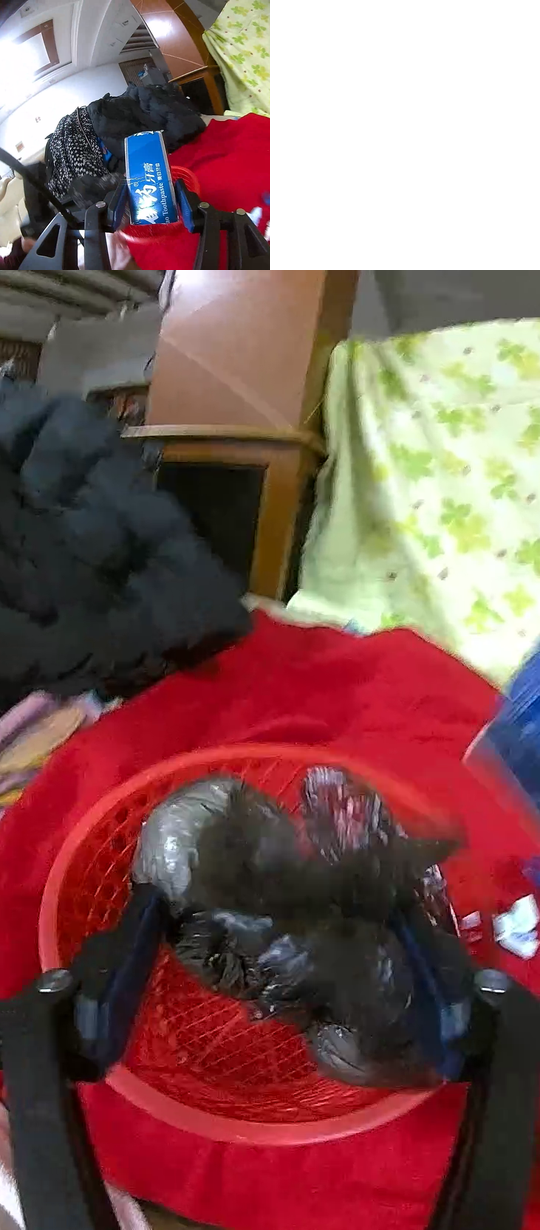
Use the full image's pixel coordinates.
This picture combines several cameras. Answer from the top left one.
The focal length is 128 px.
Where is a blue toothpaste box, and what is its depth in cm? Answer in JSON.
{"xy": [150, 178], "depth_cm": 10.8}
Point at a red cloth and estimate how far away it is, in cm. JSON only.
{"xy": [252, 149], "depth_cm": 43.0}
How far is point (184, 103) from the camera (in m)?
0.874
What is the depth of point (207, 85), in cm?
82.7
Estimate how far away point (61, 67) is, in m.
2.527
